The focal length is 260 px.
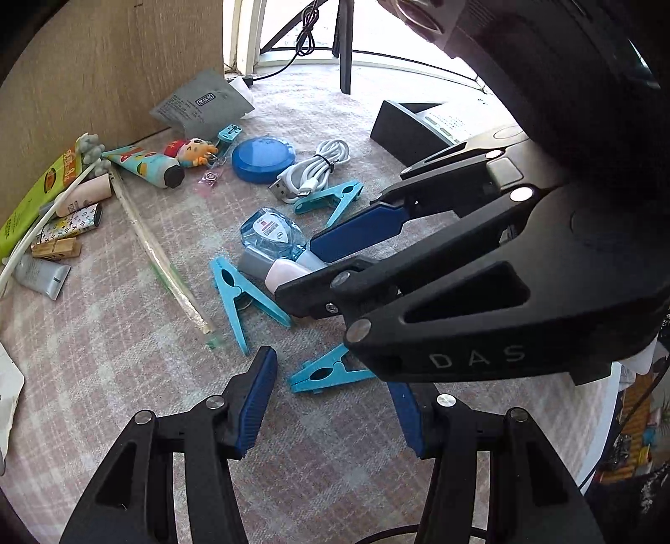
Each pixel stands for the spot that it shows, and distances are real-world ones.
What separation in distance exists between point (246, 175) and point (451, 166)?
136 mm

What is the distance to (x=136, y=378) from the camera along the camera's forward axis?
102mm

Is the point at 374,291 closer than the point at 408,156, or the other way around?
the point at 374,291

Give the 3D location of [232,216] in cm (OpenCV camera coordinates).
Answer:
(-6.5, -4.4, 15.8)

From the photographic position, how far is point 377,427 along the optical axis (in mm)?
121

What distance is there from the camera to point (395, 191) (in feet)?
0.377

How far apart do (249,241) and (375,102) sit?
293 mm

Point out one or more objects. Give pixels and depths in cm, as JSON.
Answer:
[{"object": "blue clothespin", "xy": [327, 372], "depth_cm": 11.9}, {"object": "pink bottle", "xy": [289, 272], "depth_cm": 12.2}]

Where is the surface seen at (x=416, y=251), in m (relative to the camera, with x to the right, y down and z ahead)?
(0.022, -0.008, 0.065)

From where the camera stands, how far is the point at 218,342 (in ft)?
0.402

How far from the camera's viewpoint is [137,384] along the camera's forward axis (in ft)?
0.330

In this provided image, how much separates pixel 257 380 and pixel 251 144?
0.564 ft

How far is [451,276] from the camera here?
0.050 m

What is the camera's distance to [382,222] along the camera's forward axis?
4.70 inches

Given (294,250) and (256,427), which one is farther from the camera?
(294,250)

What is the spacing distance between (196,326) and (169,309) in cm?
2.0

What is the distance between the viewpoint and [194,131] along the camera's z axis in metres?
0.167

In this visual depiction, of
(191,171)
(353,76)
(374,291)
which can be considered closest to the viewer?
(374,291)
